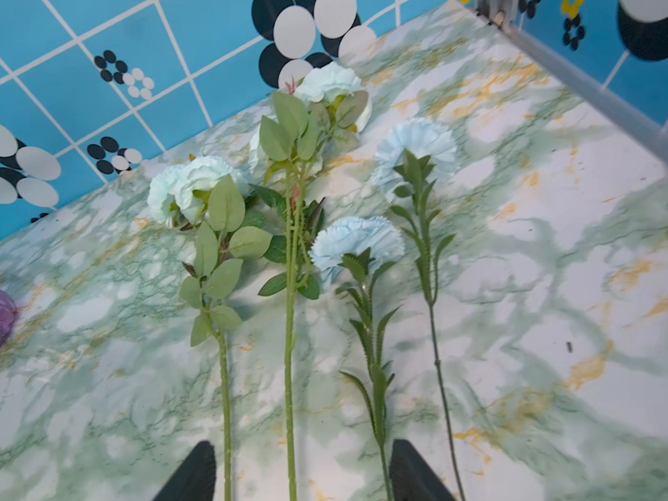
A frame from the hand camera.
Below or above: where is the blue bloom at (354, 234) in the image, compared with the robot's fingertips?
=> Above.
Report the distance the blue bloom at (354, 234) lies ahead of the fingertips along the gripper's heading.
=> Approx. 15.4 cm.
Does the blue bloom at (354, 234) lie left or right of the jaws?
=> Right.
